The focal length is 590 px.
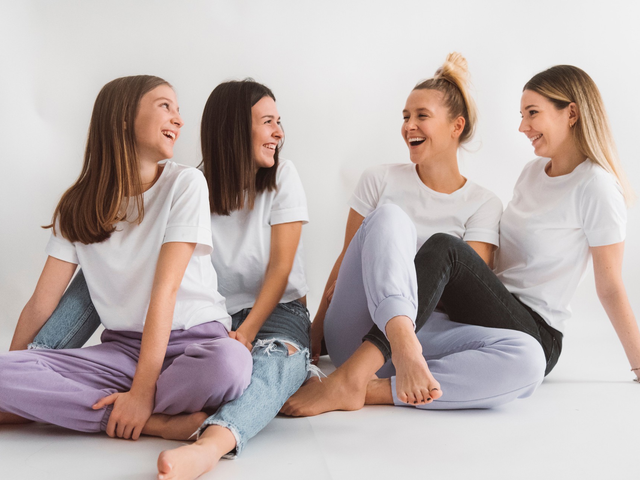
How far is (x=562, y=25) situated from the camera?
8.20ft

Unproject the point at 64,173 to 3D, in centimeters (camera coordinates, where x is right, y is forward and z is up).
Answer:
(-96, 221, 25)

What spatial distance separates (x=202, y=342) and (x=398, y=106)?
1.49 metres

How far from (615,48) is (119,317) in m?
2.31

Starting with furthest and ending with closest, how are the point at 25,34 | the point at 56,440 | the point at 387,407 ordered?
1. the point at 25,34
2. the point at 387,407
3. the point at 56,440

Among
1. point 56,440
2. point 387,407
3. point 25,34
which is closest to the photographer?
point 56,440

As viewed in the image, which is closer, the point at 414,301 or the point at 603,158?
the point at 414,301

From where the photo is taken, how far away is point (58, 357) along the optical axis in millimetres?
1276

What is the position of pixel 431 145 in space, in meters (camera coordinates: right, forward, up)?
(0.35, 1.86, 0.30)

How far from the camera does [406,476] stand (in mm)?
1028

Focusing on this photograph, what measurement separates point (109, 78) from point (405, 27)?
47.4 inches

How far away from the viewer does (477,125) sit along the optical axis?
8.23 ft

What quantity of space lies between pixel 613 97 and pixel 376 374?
1.75 metres

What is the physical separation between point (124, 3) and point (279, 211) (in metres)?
1.21

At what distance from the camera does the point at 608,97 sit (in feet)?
8.32

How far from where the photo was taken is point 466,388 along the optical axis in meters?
1.39

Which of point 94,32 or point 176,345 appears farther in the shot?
point 94,32

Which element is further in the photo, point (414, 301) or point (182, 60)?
point (182, 60)

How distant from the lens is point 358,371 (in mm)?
1356

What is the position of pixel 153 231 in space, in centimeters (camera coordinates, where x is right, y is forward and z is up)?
(-39, 137, 2)

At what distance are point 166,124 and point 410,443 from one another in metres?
0.92

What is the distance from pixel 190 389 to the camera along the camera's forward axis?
3.83ft

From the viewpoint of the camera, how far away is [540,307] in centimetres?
163
